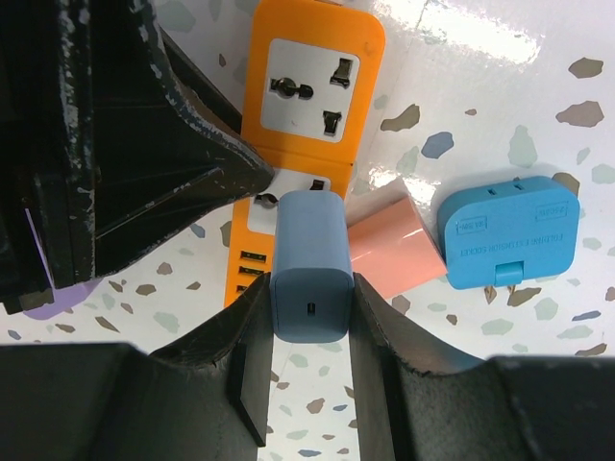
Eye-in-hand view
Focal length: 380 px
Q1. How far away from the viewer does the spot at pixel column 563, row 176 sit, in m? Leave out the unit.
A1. 0.189

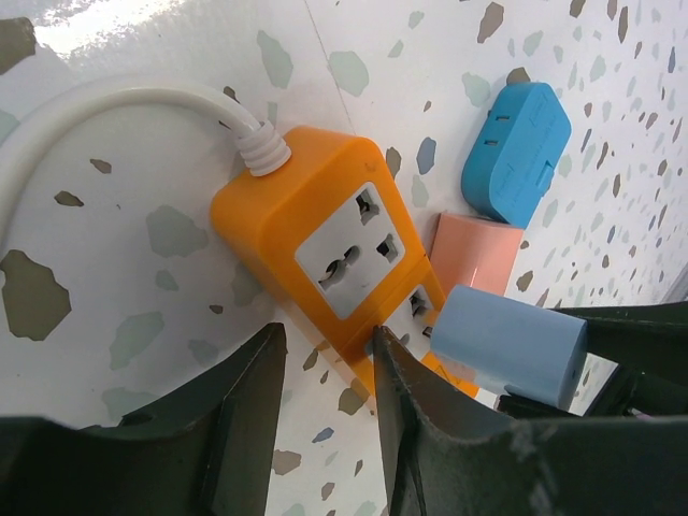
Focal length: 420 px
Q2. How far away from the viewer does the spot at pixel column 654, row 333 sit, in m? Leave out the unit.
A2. 0.114

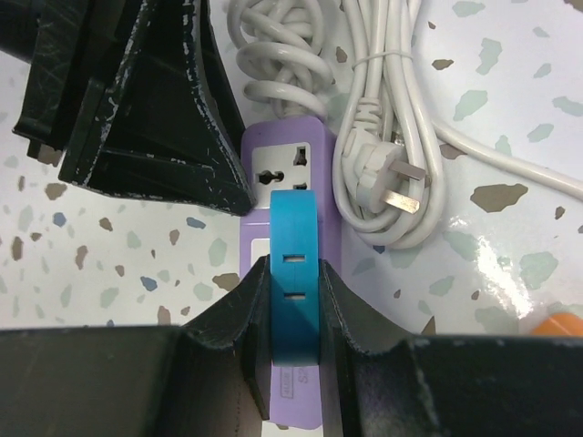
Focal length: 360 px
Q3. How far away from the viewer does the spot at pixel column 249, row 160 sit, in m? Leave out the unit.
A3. 0.195

